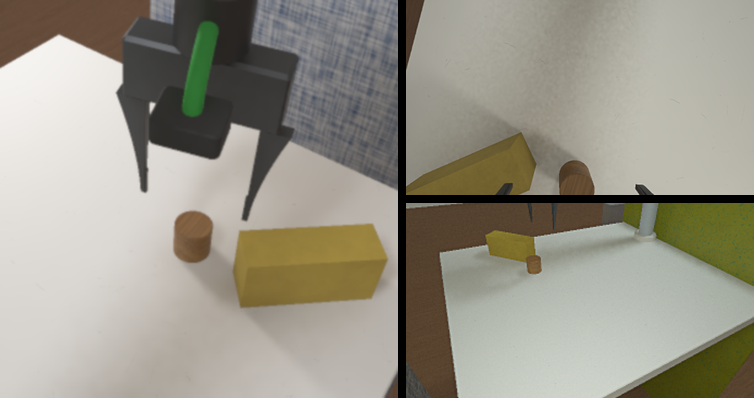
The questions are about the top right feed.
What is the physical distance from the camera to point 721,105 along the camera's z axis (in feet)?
0.99

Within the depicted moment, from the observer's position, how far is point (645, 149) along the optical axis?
0.970 feet

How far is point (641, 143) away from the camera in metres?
0.29

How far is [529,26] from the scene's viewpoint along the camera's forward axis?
0.26 meters

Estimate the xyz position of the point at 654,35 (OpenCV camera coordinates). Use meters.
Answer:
(0.099, -0.084, 0.283)

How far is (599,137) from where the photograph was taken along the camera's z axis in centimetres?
28.7

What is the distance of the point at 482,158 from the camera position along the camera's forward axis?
0.21m

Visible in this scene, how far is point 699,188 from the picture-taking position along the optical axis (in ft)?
1.02

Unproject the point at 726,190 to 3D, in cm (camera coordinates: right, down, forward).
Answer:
(21.5, 13.7, 31.5)

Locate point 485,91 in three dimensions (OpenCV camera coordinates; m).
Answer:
(-0.127, -0.008, 0.265)

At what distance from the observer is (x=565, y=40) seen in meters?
0.27

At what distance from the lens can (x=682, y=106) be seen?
0.30 meters
